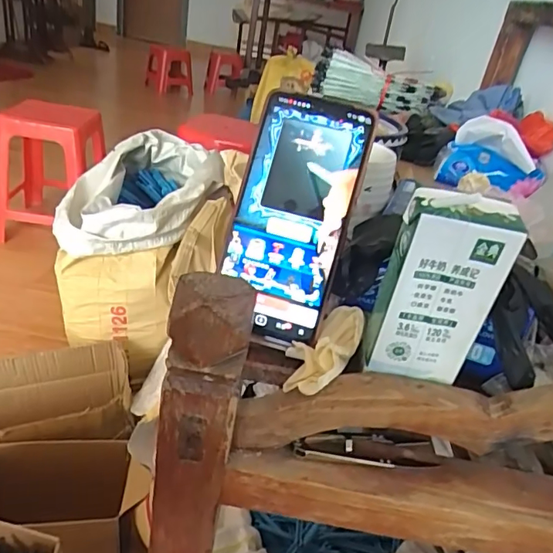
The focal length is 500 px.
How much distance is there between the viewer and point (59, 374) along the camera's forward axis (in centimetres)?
103.9

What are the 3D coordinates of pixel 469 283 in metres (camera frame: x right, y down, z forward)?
(0.104, 0.004, 0.271)

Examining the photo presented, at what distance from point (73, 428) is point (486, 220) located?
0.83 metres

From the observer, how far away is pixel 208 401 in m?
0.29

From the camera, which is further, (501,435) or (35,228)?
(35,228)

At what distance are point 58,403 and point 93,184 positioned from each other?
485 millimetres

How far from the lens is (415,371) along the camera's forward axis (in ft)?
1.01

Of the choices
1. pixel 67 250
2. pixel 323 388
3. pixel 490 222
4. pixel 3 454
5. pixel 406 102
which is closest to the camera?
pixel 490 222

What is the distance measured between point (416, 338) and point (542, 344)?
116 millimetres

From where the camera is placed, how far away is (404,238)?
0.28 meters

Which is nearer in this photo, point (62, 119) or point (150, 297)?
point (150, 297)

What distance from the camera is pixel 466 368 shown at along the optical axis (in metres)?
0.35

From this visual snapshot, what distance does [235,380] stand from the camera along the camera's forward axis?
0.932ft

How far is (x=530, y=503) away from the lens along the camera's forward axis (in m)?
0.33

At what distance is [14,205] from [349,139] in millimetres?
2115

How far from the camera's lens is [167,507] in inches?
13.37

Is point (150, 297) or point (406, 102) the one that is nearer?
point (150, 297)

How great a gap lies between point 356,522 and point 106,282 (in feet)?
2.66

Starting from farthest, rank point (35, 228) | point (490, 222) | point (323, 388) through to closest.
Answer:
point (35, 228) → point (323, 388) → point (490, 222)

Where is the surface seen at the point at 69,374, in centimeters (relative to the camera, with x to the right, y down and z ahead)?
(-43.0, 20.3, 104.6)

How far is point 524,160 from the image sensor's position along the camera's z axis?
0.72 metres

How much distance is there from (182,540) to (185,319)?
18.7cm

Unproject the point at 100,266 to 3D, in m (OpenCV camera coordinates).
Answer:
(-0.356, -0.021, 1.022)
